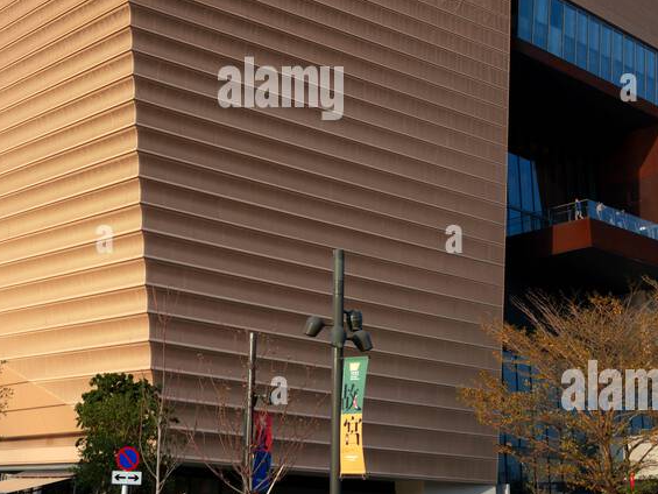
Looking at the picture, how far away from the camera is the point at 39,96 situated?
149 feet

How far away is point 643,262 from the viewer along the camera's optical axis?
204 ft

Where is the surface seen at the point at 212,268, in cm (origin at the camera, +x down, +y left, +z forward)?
(87, 485, 4266)

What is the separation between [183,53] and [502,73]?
2056 cm

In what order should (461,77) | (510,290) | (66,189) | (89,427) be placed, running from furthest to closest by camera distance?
(510,290)
(461,77)
(66,189)
(89,427)

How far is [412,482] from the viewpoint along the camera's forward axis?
5419 centimetres

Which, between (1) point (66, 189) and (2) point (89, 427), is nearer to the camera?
(2) point (89, 427)

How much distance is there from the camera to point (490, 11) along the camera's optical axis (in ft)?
183

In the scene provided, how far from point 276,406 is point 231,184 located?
951cm

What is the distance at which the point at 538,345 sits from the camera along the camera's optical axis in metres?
39.5

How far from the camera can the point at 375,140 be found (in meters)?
48.8

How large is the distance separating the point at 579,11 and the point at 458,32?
13.9 m

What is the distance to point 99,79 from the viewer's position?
42346mm

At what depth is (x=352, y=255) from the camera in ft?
156

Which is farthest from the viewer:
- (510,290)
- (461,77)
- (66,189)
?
(510,290)

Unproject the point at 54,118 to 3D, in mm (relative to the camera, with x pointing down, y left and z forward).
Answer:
(-5672, 12161, 44503)

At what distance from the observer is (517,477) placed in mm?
59404

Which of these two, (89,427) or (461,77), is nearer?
(89,427)

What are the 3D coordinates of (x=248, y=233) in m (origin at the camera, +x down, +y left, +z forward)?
(-0.60, 3.46, 43.99)

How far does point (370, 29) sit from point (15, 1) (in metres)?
17.2

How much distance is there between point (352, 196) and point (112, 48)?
13.1m

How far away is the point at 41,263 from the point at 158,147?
8.25m

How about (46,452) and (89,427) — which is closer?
(89,427)
